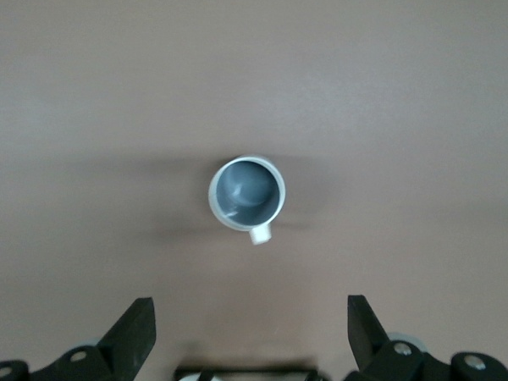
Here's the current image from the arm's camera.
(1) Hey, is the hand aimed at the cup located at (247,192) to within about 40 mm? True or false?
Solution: true
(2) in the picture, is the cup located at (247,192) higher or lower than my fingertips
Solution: higher
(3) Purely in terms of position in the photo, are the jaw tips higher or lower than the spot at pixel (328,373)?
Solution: higher
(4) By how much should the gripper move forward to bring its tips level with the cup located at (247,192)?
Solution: approx. 297 mm
